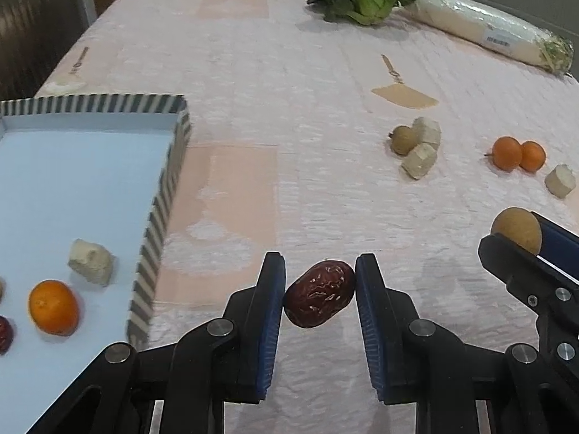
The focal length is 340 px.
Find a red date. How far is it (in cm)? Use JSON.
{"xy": [318, 302], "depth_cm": 11.0}
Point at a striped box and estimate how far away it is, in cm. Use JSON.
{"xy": [157, 210], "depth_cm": 19.3}
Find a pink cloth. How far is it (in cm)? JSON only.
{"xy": [267, 89], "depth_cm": 32.8}
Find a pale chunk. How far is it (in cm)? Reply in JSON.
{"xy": [90, 263], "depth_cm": 16.4}
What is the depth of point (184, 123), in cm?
24.5
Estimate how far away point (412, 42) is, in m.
0.446
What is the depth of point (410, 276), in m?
0.223
